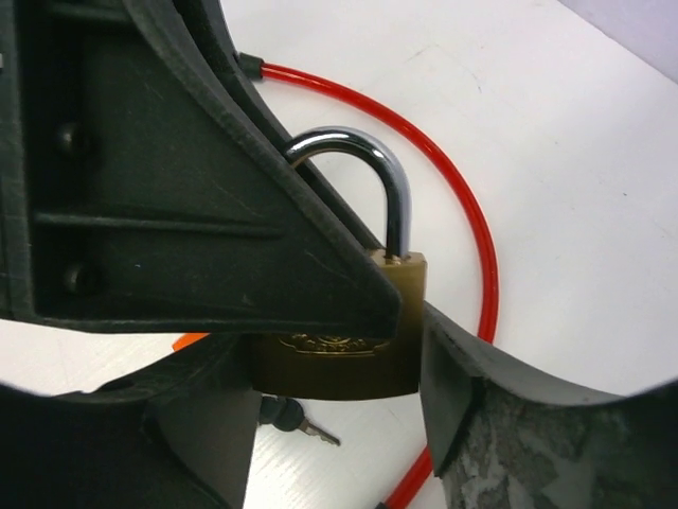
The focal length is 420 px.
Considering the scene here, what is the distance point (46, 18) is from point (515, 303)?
333mm

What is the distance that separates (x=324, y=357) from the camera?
0.369ft

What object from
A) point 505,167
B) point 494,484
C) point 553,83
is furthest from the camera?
point 553,83

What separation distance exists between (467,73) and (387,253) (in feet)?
1.28

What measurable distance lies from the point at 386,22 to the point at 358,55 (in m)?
0.06

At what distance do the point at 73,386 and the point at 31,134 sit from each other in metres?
0.28

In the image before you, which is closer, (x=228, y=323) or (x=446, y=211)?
(x=228, y=323)

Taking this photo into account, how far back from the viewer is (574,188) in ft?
1.25

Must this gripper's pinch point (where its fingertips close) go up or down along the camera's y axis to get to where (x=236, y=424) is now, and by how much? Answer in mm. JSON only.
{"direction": "down", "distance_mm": 21}

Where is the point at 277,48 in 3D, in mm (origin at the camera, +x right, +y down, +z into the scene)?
(-69, -220, 430)

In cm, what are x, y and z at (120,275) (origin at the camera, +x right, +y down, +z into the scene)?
(-5.0, 0.4, 9.2)

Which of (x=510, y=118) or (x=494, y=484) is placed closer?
(x=494, y=484)

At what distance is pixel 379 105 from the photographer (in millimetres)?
393

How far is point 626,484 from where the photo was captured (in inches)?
1.53

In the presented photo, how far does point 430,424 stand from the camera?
108mm

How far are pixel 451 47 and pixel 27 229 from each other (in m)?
0.46

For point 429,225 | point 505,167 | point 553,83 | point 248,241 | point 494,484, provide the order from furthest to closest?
point 553,83 > point 505,167 > point 429,225 > point 248,241 > point 494,484

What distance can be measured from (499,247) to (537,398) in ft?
1.01

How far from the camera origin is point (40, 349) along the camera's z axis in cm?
30.3

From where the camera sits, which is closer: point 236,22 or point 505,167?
point 505,167

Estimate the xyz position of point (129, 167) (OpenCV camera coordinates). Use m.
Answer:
(-0.045, -0.019, 0.086)

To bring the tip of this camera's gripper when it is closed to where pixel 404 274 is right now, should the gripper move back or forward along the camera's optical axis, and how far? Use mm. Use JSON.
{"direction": "back", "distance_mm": 43}

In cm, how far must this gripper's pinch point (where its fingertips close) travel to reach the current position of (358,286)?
5.7

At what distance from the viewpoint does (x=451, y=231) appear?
0.36 meters

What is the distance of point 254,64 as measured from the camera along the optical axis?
1.284ft

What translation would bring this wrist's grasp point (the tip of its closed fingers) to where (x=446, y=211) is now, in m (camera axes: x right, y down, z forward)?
(0.092, -0.060, 0.214)

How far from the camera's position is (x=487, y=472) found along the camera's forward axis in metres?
0.07
